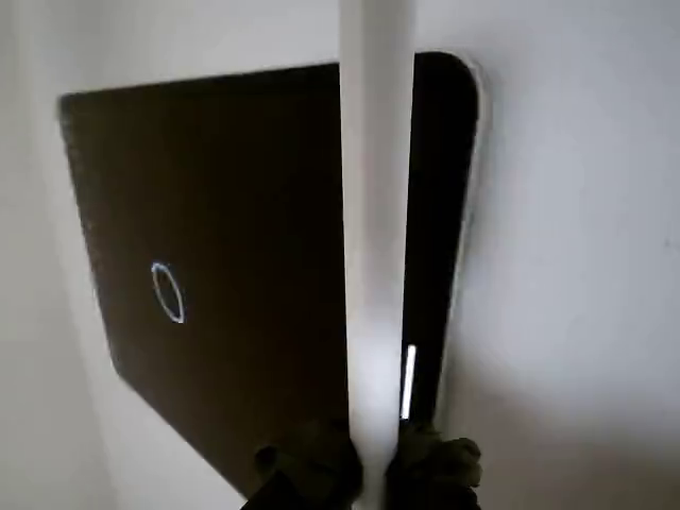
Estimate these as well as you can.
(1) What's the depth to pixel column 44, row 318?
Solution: It's about 14.8 inches away.
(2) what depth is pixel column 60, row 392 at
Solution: The camera is 15.9 inches from pixel column 60, row 392.
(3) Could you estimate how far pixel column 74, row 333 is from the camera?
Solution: Around 15.6 inches.
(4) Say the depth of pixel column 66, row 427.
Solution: Depth: 16.4 inches.
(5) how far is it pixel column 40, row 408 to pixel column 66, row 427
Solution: Estimated: 1.5 inches.
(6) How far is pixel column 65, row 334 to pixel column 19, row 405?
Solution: Roughly 3.3 inches.
